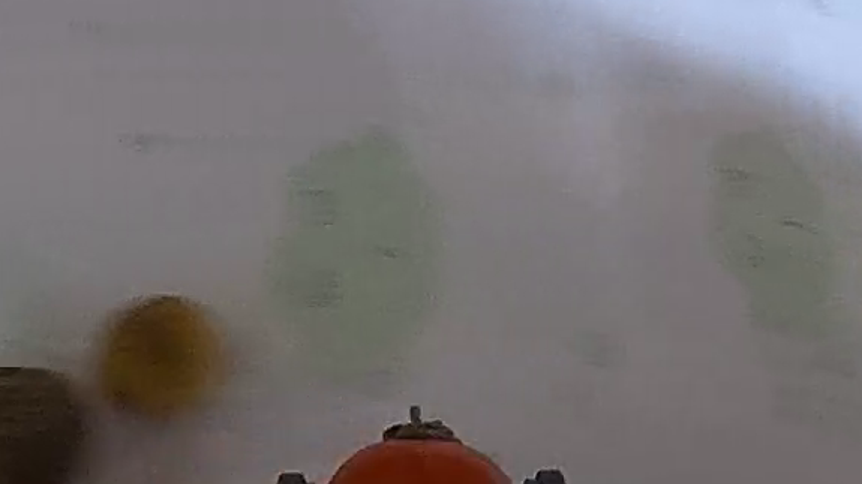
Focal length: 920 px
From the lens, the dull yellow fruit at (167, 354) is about 18.4 centimetres away.
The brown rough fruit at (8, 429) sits 15.8 centimetres from the camera.
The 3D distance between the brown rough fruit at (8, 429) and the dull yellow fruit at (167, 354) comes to 3.8 centimetres.
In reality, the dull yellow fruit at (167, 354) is 2.7 centimetres wide.
